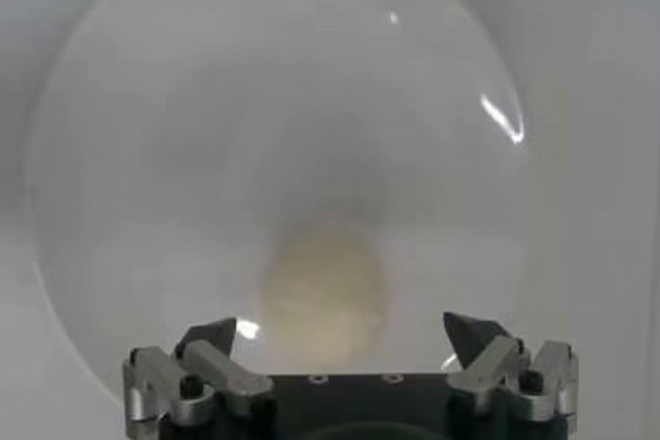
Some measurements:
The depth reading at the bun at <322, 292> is 0.331 m.
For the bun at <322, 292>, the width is 0.086 m.
